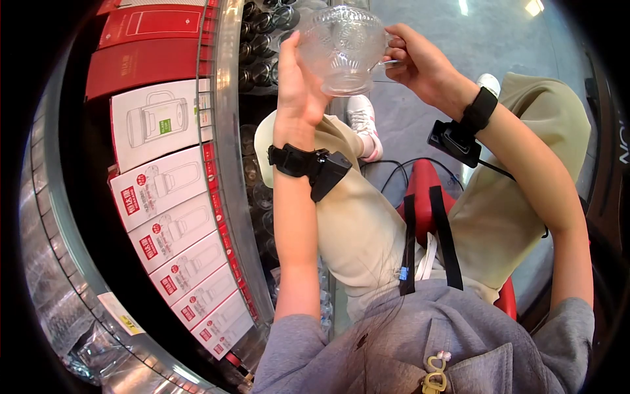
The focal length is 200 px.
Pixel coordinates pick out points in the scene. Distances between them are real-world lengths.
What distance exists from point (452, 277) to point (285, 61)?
41.7 cm

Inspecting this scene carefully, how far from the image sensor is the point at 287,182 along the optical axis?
24.4cm

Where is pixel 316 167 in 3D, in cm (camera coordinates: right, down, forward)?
(-1.5, -5.6, 25.0)

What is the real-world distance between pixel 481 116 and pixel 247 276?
53.0 cm

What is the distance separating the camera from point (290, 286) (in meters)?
0.279

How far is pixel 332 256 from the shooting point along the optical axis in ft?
1.193

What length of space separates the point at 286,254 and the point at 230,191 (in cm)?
16.8

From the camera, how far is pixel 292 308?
0.251 metres

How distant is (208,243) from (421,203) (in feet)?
1.586

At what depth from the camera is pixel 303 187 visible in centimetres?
25.2

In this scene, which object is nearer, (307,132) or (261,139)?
(307,132)

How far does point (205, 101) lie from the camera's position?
25.1 cm

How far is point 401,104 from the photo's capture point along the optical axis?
0.629 metres

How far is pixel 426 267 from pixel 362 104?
1.878ft

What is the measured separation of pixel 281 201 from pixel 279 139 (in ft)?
0.272

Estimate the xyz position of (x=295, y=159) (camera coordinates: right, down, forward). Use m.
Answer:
(-0.038, -0.060, 0.224)

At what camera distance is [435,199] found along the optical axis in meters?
0.427

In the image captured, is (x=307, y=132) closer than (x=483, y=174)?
Yes

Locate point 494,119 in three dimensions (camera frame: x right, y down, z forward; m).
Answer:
(0.167, -0.093, 0.136)

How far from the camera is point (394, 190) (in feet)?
2.511
